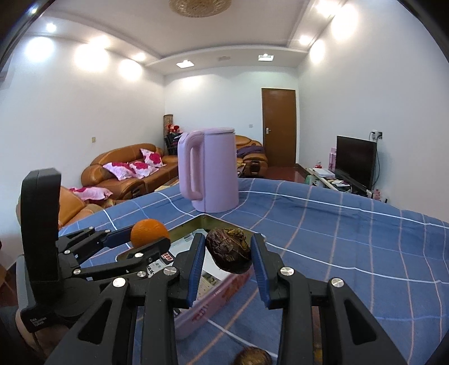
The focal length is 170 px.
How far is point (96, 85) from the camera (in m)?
1.836
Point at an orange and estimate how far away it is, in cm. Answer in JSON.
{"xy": [149, 229], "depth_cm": 17.3}
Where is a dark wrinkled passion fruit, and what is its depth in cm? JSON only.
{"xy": [229, 250], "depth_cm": 10.8}
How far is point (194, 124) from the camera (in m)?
4.185
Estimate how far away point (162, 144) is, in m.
4.152
